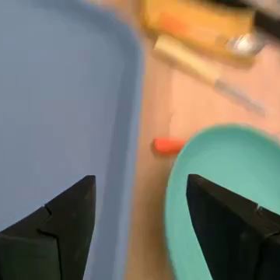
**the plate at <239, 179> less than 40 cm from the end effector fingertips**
yes

